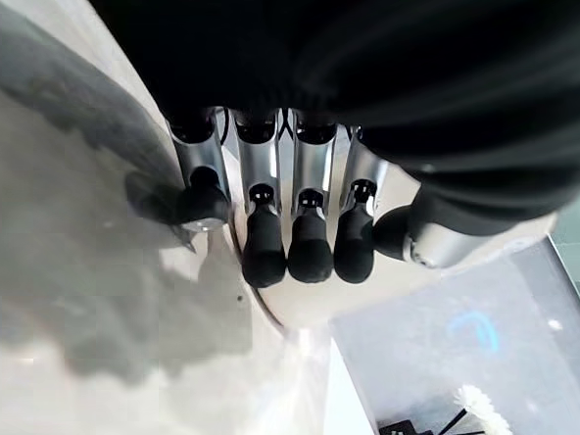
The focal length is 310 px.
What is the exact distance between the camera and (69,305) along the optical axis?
6.8 cm

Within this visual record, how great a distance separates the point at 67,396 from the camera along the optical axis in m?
0.060

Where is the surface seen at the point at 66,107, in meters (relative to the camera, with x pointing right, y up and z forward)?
(-0.066, 0.032, 0.094)

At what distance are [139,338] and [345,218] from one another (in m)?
0.088

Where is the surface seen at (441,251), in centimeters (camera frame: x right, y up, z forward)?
(5.0, -1.1, 10.1)

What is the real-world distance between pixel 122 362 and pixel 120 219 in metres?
0.041

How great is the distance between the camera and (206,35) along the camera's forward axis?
0.064m

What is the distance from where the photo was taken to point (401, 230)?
114 mm

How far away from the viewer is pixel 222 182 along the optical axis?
0.129m

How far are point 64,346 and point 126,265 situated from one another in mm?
29

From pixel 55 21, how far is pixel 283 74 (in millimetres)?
95

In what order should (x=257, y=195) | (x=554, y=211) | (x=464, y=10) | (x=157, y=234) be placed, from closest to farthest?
1. (x=464, y=10)
2. (x=554, y=211)
3. (x=157, y=234)
4. (x=257, y=195)

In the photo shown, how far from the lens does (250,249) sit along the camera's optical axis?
12.4 cm

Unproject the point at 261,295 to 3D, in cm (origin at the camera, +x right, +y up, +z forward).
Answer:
(-1.7, -4.7, 18.4)

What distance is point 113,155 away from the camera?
0.345 ft

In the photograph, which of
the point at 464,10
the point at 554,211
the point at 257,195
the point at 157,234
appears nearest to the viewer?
the point at 464,10

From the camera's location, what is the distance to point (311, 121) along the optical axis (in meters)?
0.117

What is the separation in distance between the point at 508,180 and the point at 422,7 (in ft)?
0.129

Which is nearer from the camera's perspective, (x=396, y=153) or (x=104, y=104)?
(x=396, y=153)

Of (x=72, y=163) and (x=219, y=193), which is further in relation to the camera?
(x=219, y=193)

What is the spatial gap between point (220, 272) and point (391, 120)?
0.350 feet

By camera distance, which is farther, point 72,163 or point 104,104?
point 104,104

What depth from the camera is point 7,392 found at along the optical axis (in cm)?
5.1
